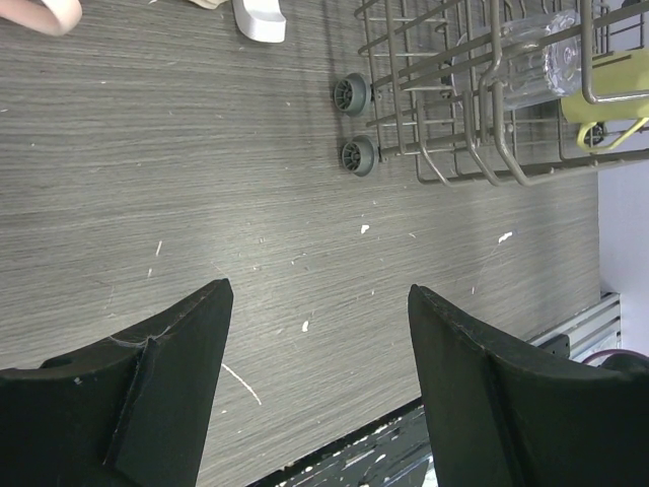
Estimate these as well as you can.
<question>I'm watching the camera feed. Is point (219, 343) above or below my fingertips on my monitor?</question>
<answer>Below</answer>
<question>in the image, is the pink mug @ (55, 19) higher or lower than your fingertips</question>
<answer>Higher</answer>
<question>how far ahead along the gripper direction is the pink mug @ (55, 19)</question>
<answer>About 11.3 cm</answer>
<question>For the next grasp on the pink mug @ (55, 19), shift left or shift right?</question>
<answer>Left</answer>
